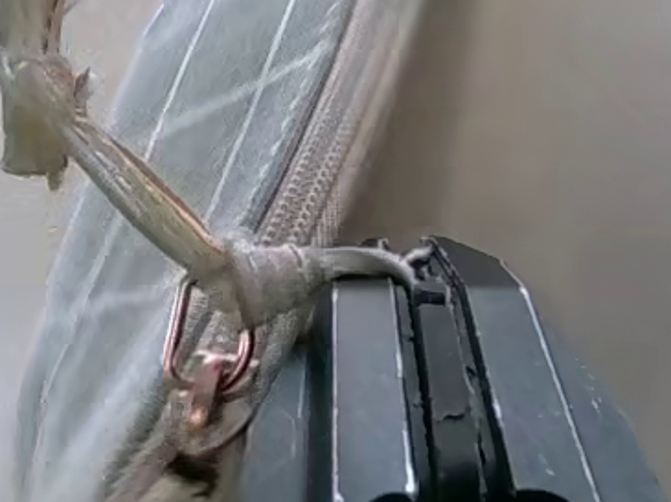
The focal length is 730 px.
Q1. How far back from the lens is the spot at (245, 111)? I need it in mm. Format: JSON
A1. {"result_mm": 147}

Q2. Does the spot at (111, 155) or the spot at (534, 449) sit farther from the camera? Format: JSON
A2. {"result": "spot at (111, 155)"}

Q3. How far back from the lens is the spot at (618, 254)? I need it in mm. Format: JSON
A3. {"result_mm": 123}

